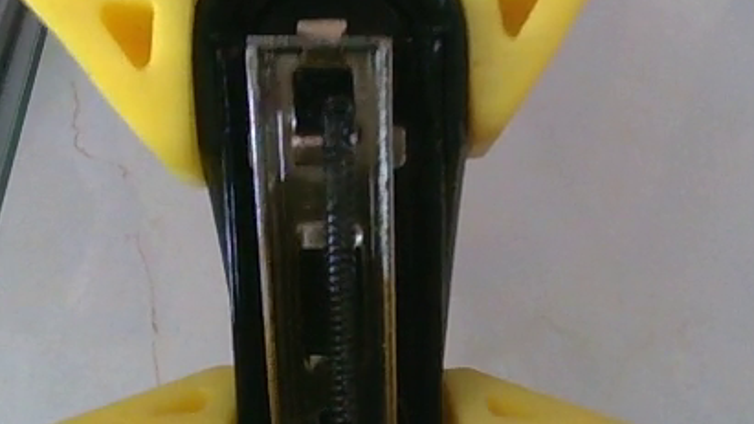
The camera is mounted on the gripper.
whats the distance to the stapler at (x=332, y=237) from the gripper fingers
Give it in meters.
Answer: 0.035
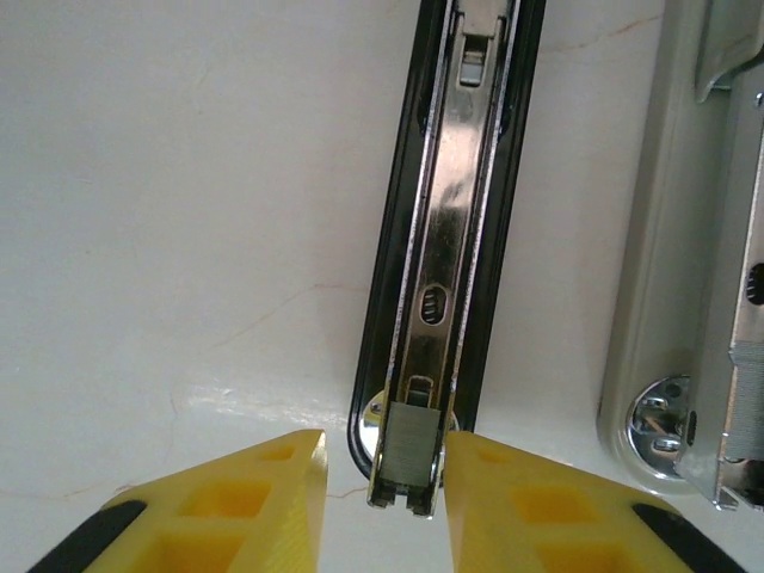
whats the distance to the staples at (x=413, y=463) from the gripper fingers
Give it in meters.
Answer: 0.017
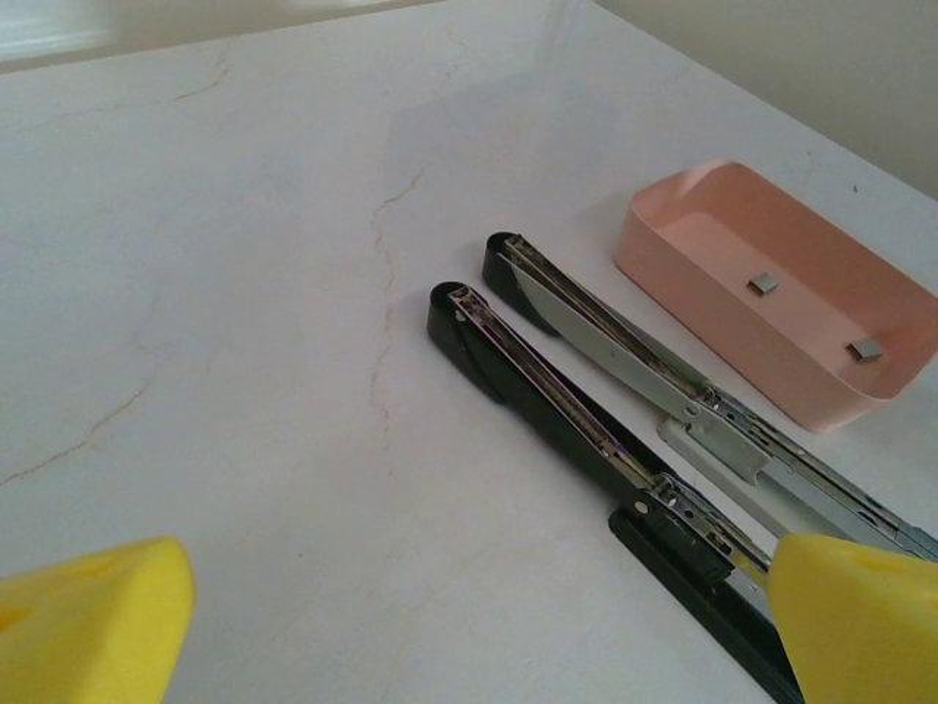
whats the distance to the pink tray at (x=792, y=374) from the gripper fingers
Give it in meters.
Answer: 0.273
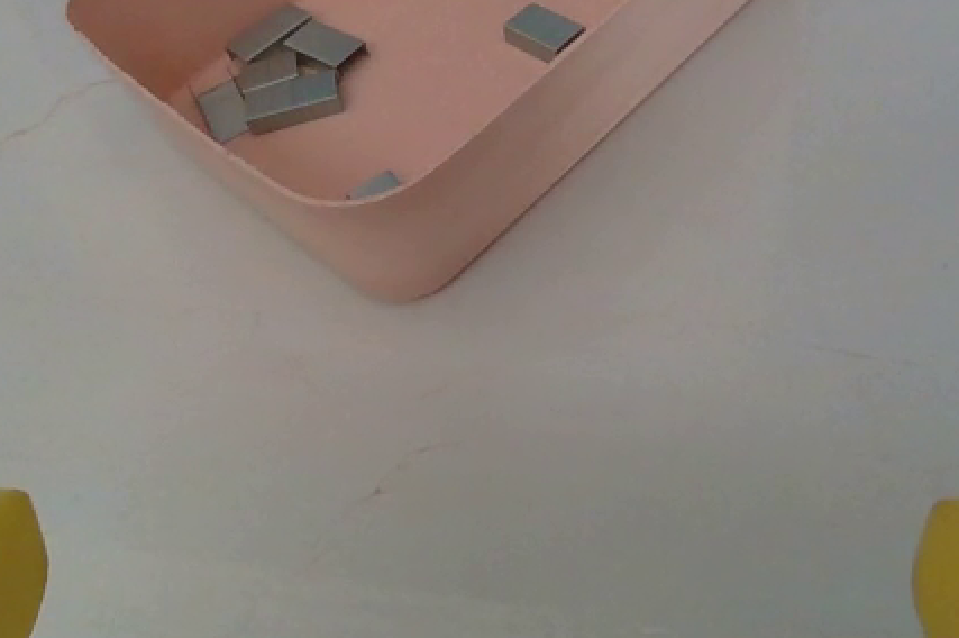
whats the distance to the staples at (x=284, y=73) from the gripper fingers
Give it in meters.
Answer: 0.186
